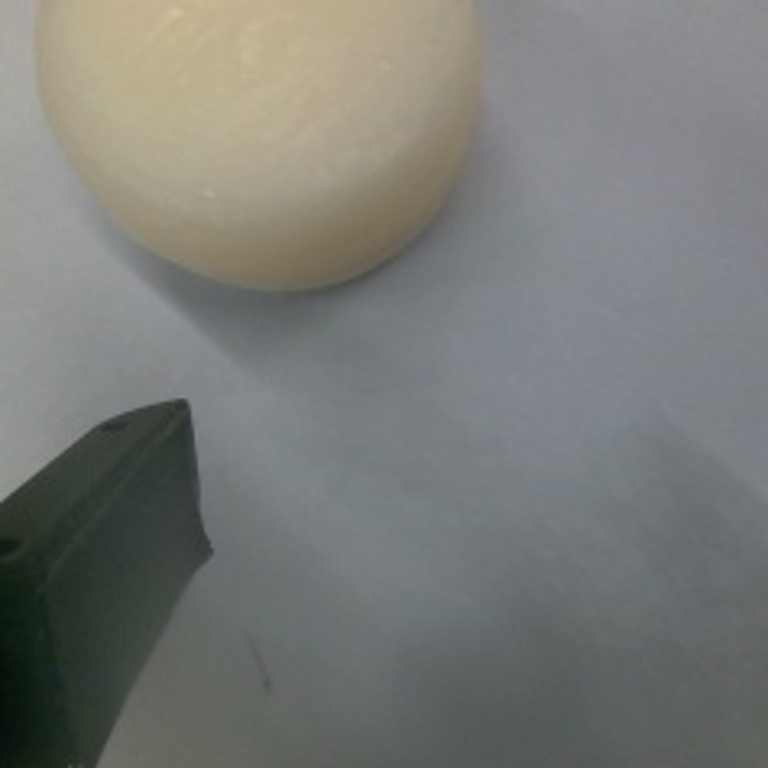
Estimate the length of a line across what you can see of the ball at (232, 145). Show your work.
True size ≈ 5.9 cm
Edges: (63, 145), (471, 145)
Size in the image = 471 - 63 = 408 px
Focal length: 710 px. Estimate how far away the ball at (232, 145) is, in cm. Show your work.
Depth = focal length × true size / size in the image = 710 × 5.9 / 408 = 10.3 cm
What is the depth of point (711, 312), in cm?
13.0
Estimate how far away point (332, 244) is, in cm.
10.2
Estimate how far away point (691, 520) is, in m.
0.127
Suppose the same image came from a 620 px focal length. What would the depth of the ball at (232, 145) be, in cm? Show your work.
Depth = focal length × true size / size in the image = 620 × 5.9 / 408 = 9.0 cm
